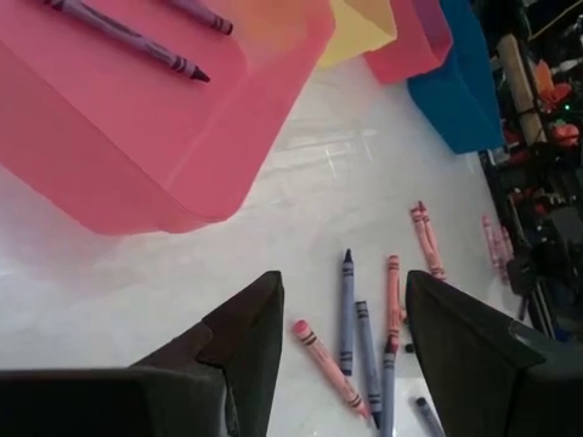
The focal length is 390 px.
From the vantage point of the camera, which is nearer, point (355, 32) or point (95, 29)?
point (95, 29)

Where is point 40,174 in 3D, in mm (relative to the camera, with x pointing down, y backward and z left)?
(-16, -144, 90)

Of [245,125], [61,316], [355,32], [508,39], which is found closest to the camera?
[61,316]

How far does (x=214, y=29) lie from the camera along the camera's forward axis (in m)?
0.257

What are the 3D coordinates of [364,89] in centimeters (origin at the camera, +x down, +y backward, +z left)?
(-14.2, -42.9, -8.1)

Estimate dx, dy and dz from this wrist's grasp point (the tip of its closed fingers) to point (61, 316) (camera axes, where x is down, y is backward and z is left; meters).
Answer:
(0.017, -0.043, 0.102)

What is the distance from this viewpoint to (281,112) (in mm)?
184

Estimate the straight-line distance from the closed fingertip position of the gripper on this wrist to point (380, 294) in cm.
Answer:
24.6

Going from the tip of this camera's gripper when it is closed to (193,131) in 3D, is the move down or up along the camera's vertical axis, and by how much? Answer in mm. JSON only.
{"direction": "up", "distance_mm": 69}

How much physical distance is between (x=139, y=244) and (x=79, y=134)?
0.262 ft

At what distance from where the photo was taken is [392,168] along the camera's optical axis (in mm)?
433

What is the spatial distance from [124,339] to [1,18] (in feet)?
0.454

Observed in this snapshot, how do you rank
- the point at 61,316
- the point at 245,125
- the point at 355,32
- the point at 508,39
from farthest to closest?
1. the point at 508,39
2. the point at 355,32
3. the point at 245,125
4. the point at 61,316

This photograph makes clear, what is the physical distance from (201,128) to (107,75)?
0.178ft

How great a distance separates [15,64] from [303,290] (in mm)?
202

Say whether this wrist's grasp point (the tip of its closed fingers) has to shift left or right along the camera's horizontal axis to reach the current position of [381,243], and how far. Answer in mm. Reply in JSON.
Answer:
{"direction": "right", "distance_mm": 72}

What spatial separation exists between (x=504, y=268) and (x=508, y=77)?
2152 millimetres

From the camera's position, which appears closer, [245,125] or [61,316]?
[61,316]

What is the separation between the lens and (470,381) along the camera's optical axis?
7.0cm

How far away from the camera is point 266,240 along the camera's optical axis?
0.820 feet

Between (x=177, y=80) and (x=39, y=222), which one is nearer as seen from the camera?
(x=39, y=222)

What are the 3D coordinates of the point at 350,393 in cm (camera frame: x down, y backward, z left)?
(11.7, -26.0, -4.0)

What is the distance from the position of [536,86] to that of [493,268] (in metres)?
2.327

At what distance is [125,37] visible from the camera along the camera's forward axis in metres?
0.196

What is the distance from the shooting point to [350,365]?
0.267m

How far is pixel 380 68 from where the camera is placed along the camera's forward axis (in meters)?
0.450

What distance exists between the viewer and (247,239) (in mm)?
237
